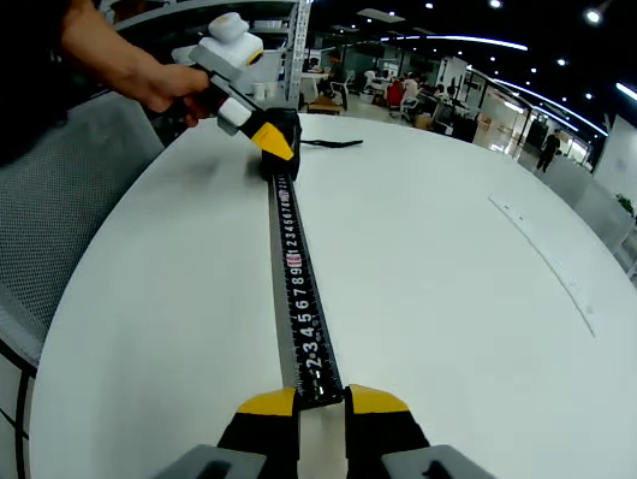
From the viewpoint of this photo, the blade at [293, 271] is 18.6 cm away.
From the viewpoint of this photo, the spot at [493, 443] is 9.8 cm away.
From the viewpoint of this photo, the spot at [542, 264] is 26.1 cm away.
